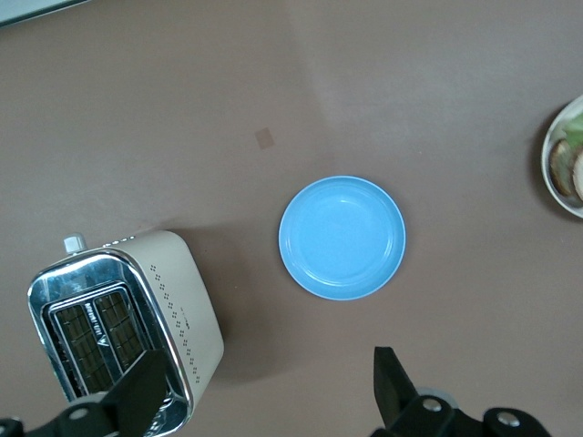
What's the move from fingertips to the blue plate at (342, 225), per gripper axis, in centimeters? right 8.8 centimeters, up 2.2 centimeters and forward 40.7 centimeters
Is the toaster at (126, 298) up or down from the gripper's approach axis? down
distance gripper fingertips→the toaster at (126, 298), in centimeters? approximately 31.5 centimeters
